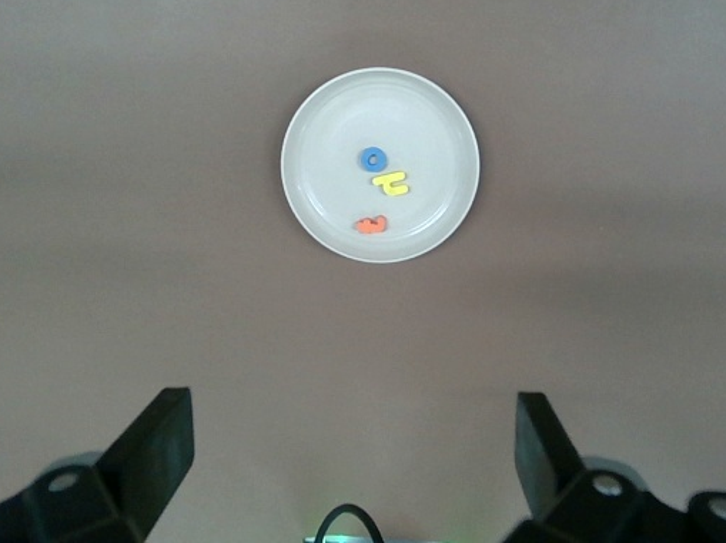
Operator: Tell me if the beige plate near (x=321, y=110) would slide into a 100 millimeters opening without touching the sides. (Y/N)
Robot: N
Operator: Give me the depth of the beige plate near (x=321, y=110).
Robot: 555 millimeters
